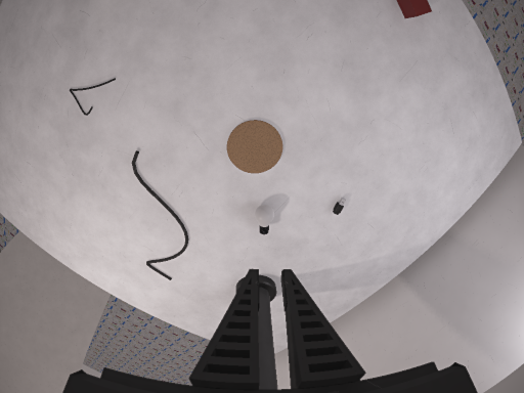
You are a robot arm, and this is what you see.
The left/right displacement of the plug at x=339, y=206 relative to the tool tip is 13.5 cm to the right.
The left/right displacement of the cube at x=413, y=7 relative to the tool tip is 21.7 cm to the right.
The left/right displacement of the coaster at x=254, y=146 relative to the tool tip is 1.1 cm to the left.
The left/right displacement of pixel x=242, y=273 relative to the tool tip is 4.1 cm to the left.
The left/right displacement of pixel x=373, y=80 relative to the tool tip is 17.0 cm to the right.
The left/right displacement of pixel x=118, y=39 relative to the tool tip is 21.2 cm to the left.
